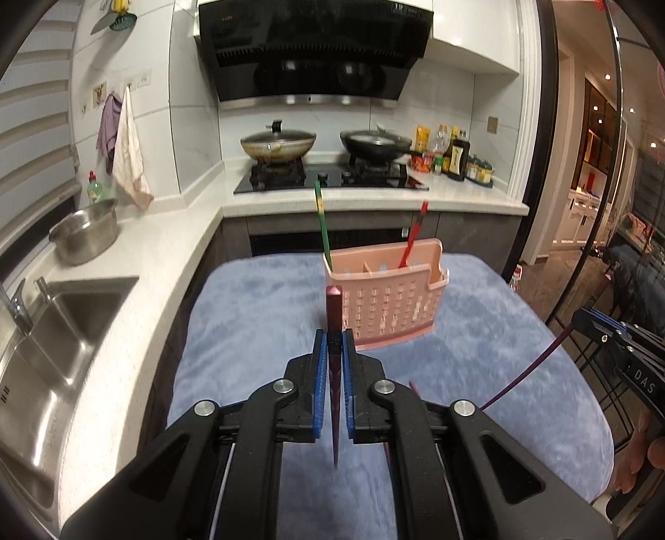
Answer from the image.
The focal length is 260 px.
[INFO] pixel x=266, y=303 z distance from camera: 49 centimeters
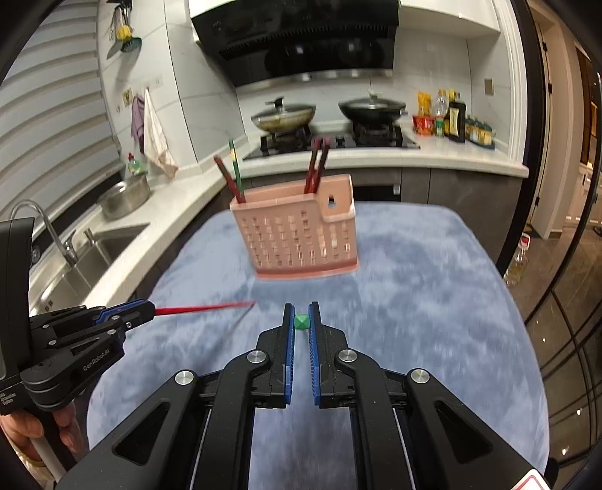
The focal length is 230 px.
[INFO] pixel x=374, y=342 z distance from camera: 28 centimeters
